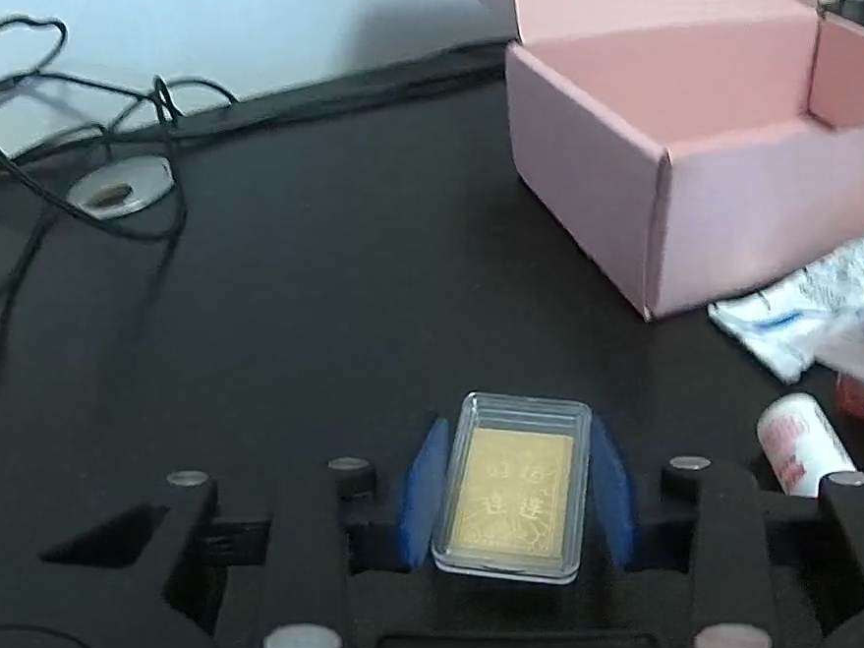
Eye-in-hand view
How far should the jaws open to grab the gold card?
20 mm
Which one's further back, the gold card or the pink cardboard box?
The pink cardboard box, I'd say.
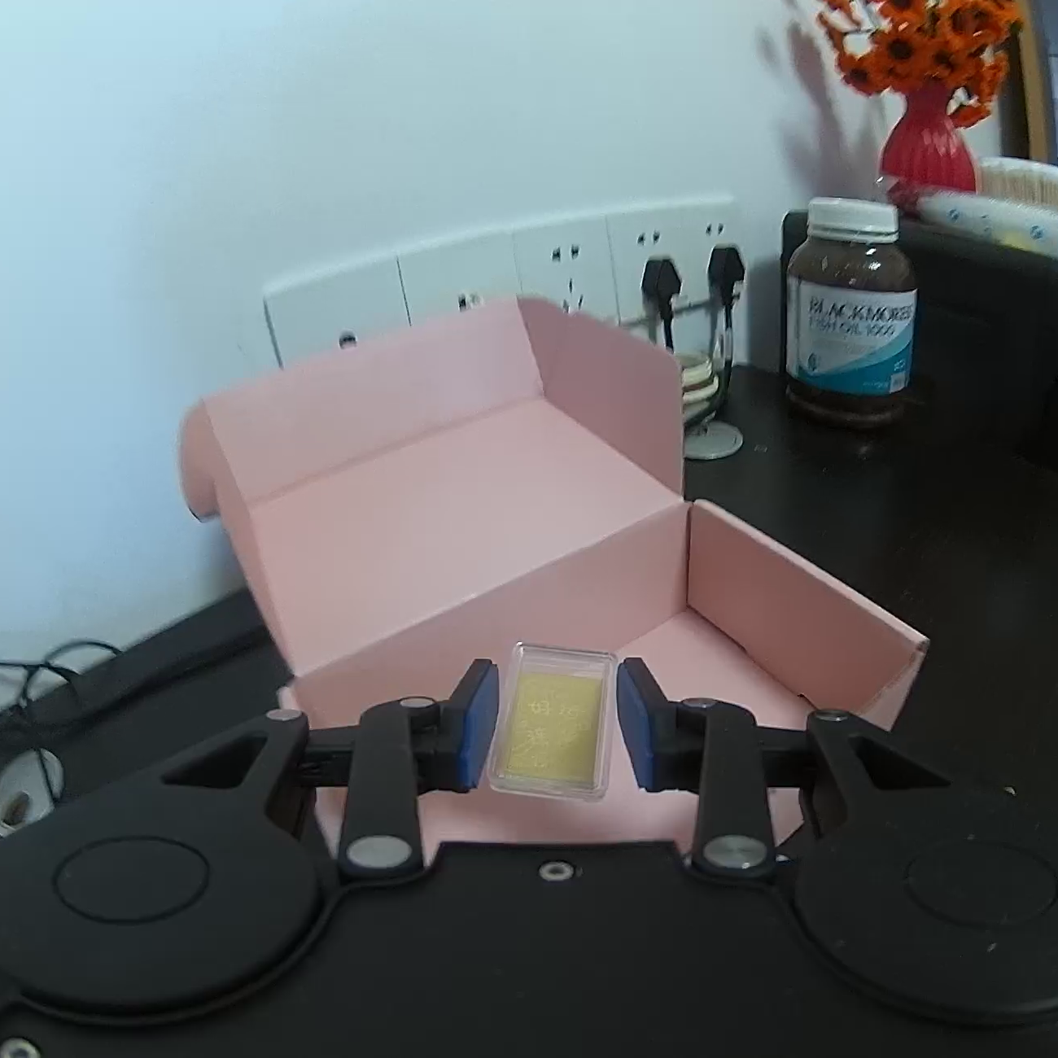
Which one's further back, the gold card or the pink cardboard box?
The pink cardboard box, I'd say.
